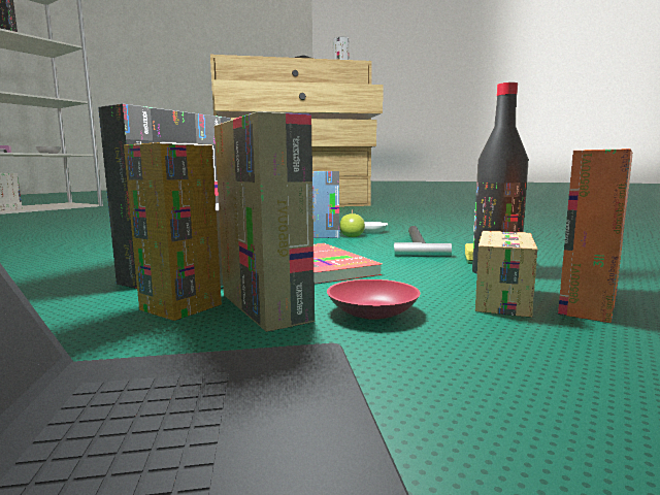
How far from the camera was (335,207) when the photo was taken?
107.6cm

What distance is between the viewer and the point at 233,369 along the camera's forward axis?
13.96 inches

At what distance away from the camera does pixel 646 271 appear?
71.6 cm

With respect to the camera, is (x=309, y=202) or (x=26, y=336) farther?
(x=309, y=202)

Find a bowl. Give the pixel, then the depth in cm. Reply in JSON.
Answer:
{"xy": [373, 296], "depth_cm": 56.5}

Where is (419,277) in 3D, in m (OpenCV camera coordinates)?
(0.143, 0.049, 0.690)

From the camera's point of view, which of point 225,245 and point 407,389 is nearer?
point 407,389

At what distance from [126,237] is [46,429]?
403 mm

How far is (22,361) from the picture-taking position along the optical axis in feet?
1.043

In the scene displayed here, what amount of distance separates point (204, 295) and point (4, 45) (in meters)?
2.143

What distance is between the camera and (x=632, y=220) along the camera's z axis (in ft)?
4.561

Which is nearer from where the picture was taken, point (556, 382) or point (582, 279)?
point (556, 382)

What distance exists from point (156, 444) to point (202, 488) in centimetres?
5.4

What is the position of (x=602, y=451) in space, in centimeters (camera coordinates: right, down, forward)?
(17.0, 12.7, 26.7)

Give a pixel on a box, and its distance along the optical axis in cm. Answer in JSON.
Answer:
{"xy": [326, 204], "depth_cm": 107.5}

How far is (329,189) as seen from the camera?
1.068 metres

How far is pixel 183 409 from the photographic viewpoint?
294 millimetres

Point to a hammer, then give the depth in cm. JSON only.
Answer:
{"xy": [421, 246], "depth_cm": 84.2}

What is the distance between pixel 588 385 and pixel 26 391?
0.429 m

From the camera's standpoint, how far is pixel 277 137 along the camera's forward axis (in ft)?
1.441
